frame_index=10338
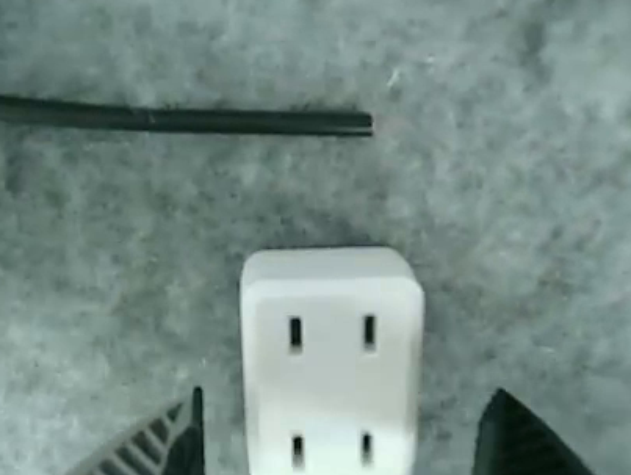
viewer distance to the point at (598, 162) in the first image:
5 in.
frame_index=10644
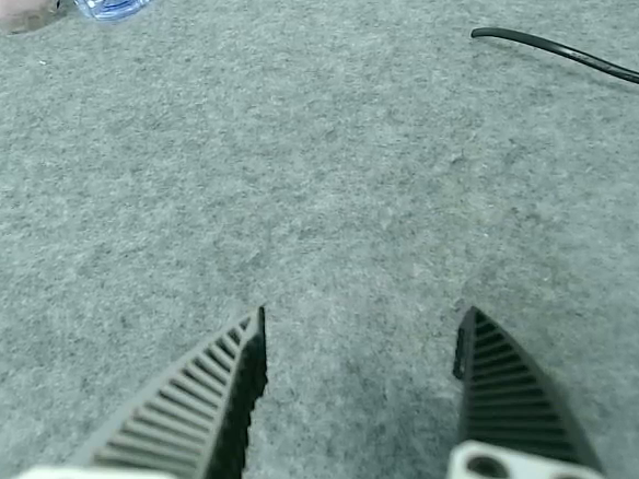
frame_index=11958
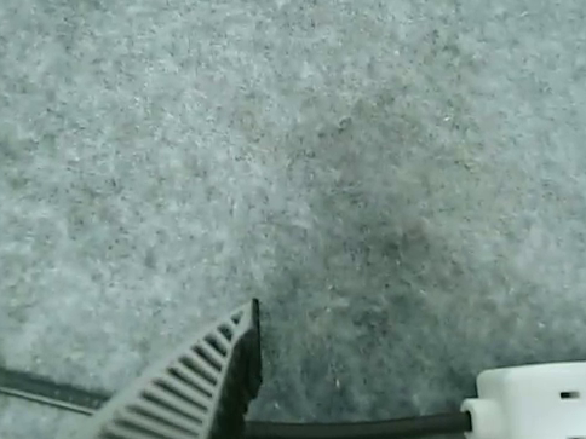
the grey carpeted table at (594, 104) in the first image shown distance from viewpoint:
5 in.
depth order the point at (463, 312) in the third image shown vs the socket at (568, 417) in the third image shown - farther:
The point at (463, 312) in the third image shown.
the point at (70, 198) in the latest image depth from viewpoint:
6 in.
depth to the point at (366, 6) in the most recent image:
8 in.
